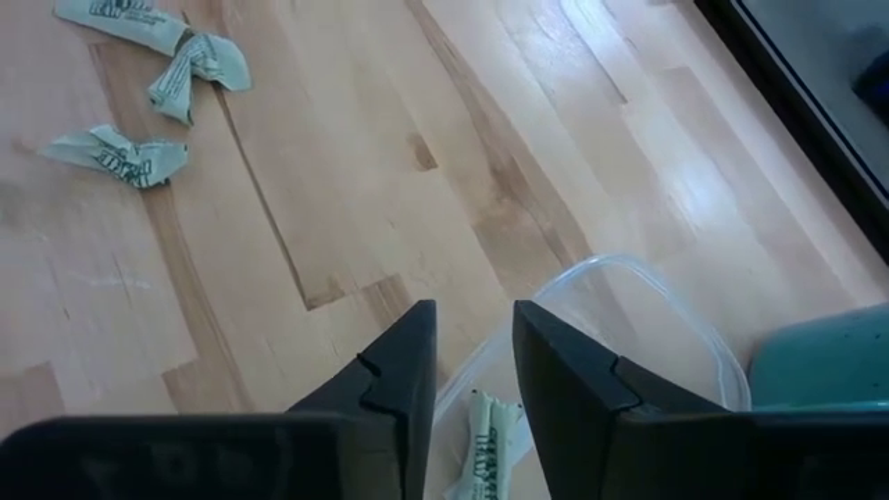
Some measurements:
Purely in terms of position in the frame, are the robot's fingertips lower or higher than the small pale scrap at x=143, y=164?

Lower

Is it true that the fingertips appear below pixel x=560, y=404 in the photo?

No

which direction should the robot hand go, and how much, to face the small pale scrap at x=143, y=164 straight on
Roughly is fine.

Left: 5 inches and up: 1 inch

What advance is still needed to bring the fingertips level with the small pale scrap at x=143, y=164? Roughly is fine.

3 inches

